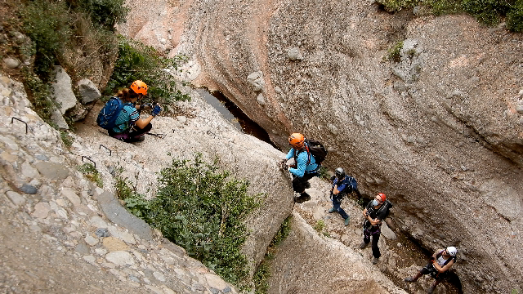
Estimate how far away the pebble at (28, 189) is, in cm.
494.5
